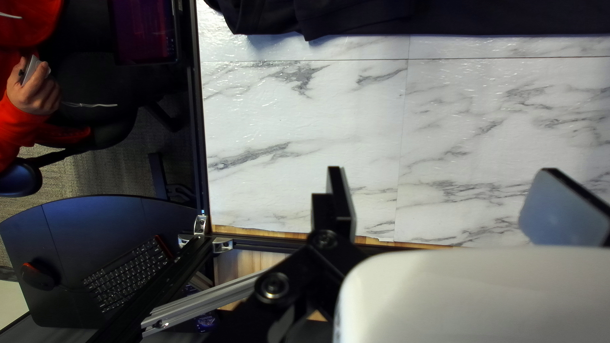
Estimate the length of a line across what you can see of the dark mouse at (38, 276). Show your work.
Physical span ~ 9.7 cm
Opposite edges: (20, 271), (55, 282)
Span in pixels = sqrt((55 - 20)**2 + (282 - 271)**2) = 37 px
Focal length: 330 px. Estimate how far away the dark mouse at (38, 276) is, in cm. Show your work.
Depth = focal length * physical span / span in pixels = 330 * 9.7 / 37 = 86.5 cm
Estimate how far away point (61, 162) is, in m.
1.616
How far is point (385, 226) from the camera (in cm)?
52.9
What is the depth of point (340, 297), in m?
0.076
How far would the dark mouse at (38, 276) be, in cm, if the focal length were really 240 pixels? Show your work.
Depth = focal length * physical span / span in pixels = 240 * 9.7 / 37 = 62.9 cm
